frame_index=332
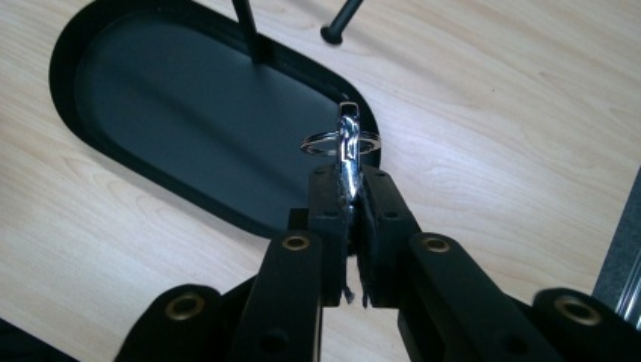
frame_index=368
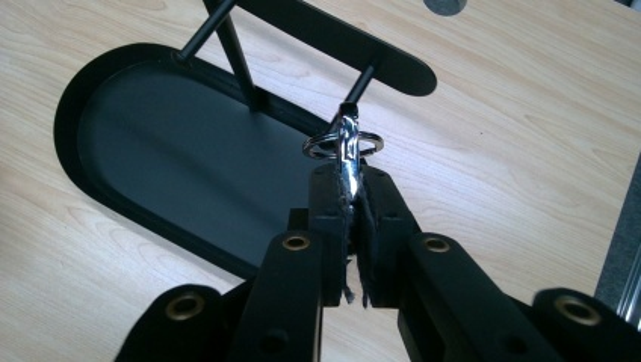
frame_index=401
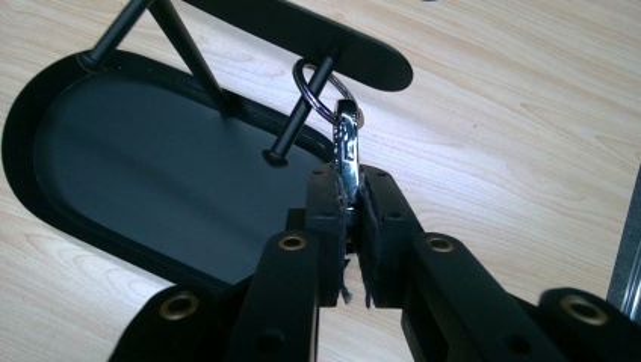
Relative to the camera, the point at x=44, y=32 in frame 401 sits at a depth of 31 cm.
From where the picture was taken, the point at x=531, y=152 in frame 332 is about 31 cm away.
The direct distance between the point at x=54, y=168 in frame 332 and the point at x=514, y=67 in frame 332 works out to 44 cm.
